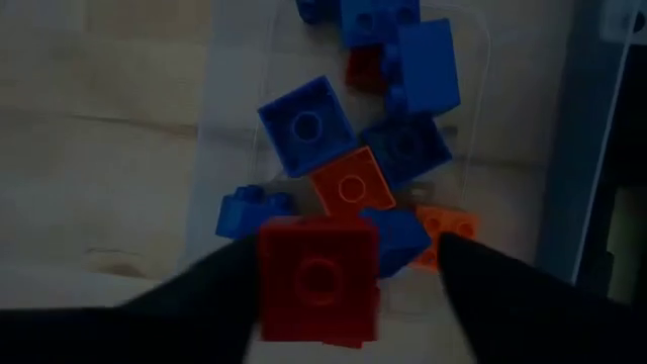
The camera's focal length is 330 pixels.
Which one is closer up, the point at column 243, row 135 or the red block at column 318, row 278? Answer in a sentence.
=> In the comparison between the point at column 243, row 135 and the red block at column 318, row 278, the closer to the camera is the red block at column 318, row 278.
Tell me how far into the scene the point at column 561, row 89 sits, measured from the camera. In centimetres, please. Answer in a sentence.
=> Seen from the camera, the point at column 561, row 89 lies at a depth of 17.5 cm.
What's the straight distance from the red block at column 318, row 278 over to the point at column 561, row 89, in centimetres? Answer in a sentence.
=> The 3D distance between the red block at column 318, row 278 and the point at column 561, row 89 comes to 17.5 cm.
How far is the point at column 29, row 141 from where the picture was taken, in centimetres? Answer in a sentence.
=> The point at column 29, row 141 sits 19.3 cm from the camera.
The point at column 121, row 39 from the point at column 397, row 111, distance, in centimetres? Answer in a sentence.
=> The Euclidean distance from the point at column 121, row 39 to the point at column 397, row 111 measures 16.4 cm.
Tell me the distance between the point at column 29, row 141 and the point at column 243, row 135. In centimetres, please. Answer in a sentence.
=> Between the point at column 29, row 141 and the point at column 243, row 135, the distance is 12.9 cm.
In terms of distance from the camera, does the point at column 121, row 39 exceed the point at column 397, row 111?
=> Yes.
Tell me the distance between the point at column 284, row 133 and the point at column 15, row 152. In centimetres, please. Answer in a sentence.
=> The point at column 284, row 133 and the point at column 15, row 152 sit about 17.5 cm from each other.
